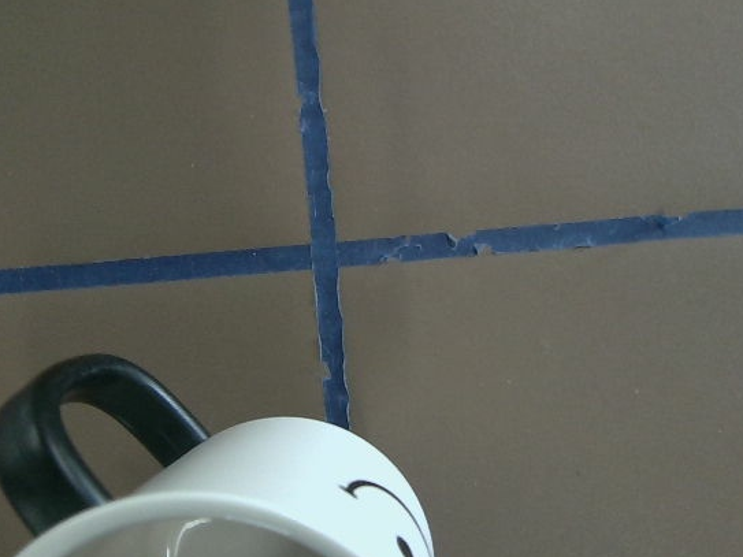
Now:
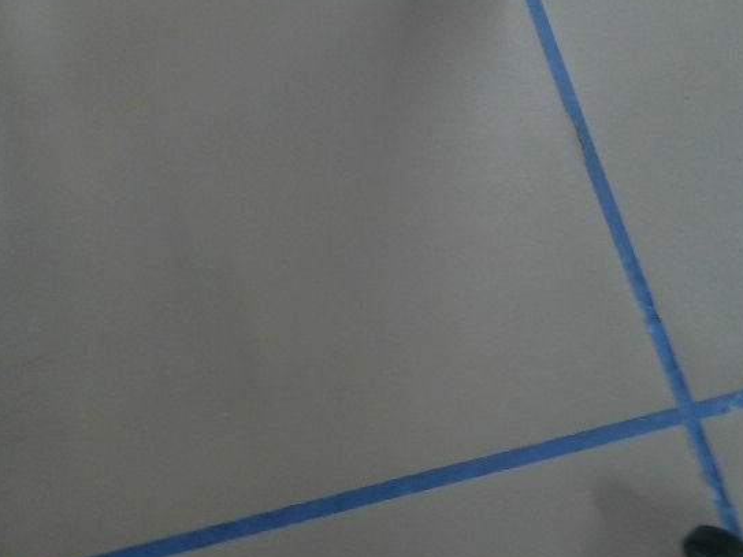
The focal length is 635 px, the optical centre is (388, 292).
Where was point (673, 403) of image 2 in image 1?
[309, 238]
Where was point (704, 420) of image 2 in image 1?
[344, 268]
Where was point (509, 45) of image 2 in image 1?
out of view
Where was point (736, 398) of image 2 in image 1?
[401, 247]
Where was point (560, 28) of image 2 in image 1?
out of view
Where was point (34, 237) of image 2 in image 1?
out of view
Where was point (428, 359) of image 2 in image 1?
out of view
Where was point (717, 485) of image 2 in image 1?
[343, 362]
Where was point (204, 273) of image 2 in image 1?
out of view
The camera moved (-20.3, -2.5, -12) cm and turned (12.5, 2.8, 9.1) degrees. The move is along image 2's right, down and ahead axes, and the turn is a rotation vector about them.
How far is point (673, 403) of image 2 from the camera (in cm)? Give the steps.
Same point in image 1: (309, 238)
Lens distortion: small
With the camera's turn undone = (309, 238) rotated by (-12.5, -2.8, -9.1) degrees = (280, 393)
Parallax in x = 280 - 673 = -393 px
Pixels from centre = 280 - 388 = -108 px
Depth = (focal length * move right - pixels from centre * move ahead) / parallax = (635 * (-20.3) - (-108) * (-12)) / (-393) = (-12890.5 - 1296) / (-393) = -14186.5 / (-393) = 36.1 cm
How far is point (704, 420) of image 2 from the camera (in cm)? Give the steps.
Same point in image 1: (344, 268)
Lens distortion: small
With the camera's turn undone = (344, 268) rotated by (-12.5, -2.8, -9.1) degrees = (320, 417)
Parallax in x = 320 - 704 = -384 px
Pixels from centre = 320 - 388 = -68 px
Depth = (focal length * move right - pixels from centre * move ahead) / parallax = (635 * (-20.3) - (-68) * (-12)) / (-384) = (-12890.5 - 816) / (-384) = -13706.5 / (-384) = 35.7 cm
